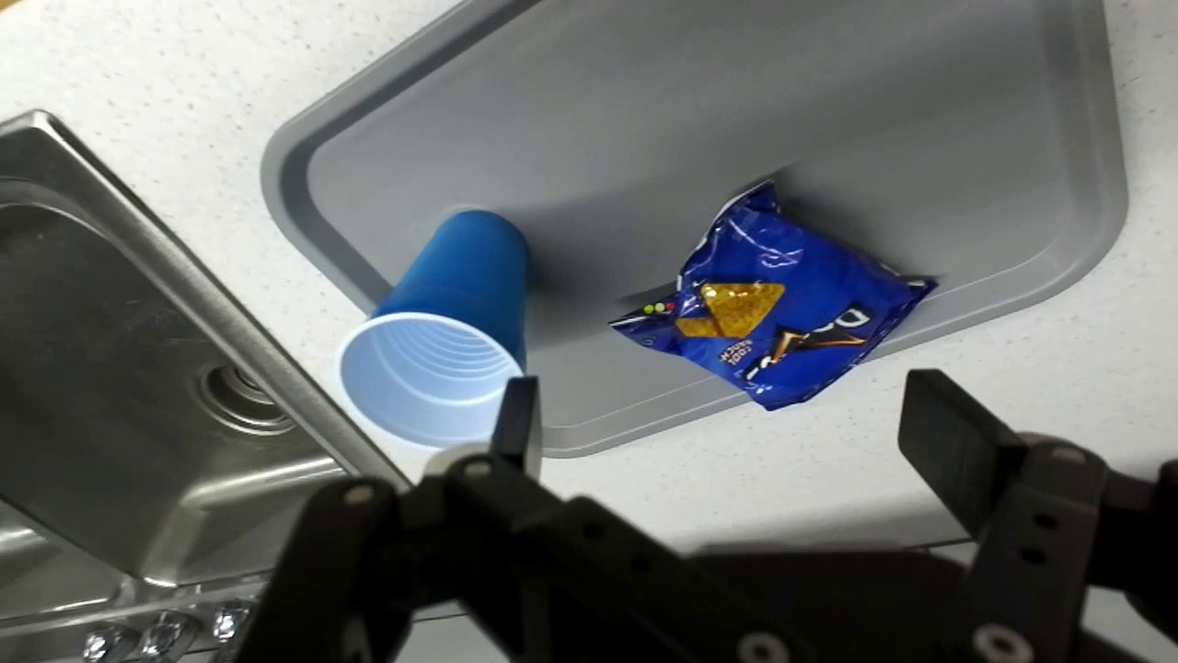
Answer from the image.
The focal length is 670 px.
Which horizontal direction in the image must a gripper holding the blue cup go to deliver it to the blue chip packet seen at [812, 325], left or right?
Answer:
Right
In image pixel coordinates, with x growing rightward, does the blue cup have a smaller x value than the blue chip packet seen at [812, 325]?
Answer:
Yes
